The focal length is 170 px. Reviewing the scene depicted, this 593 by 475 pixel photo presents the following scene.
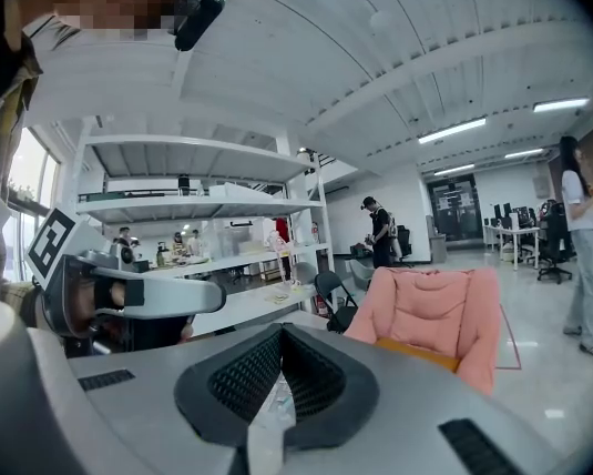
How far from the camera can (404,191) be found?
4.190 meters

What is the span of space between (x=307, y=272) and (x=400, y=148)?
12.106 feet

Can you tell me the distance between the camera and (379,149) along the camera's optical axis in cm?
342.2

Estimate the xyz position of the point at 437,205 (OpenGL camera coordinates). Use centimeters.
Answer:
(491.4, 110.5, -489.2)

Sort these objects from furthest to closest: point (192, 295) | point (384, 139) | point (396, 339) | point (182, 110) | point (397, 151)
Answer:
point (397, 151) → point (384, 139) → point (182, 110) → point (396, 339) → point (192, 295)

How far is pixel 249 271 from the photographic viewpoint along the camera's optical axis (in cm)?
407.0

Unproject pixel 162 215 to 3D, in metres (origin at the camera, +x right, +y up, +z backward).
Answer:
(-1.054, 0.177, -1.078)

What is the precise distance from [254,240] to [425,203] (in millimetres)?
4868

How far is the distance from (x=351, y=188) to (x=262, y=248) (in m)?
4.674

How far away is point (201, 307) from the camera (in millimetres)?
107

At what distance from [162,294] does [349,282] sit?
11.856 feet

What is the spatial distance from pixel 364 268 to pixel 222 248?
161.3 cm

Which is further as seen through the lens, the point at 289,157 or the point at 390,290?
the point at 289,157

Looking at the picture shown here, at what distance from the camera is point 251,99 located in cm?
169.7

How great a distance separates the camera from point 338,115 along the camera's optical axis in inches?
79.18

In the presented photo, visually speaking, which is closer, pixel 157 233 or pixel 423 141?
pixel 423 141

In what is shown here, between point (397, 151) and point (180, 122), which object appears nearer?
point (180, 122)

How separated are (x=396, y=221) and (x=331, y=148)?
9.407 feet

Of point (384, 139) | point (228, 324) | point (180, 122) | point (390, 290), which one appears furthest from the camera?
point (384, 139)

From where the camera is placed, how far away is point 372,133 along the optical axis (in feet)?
9.170

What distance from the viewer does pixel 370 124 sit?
250.6cm

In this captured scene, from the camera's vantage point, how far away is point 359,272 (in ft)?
5.868

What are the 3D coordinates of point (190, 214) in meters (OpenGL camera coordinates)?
(-0.901, 0.198, -1.250)
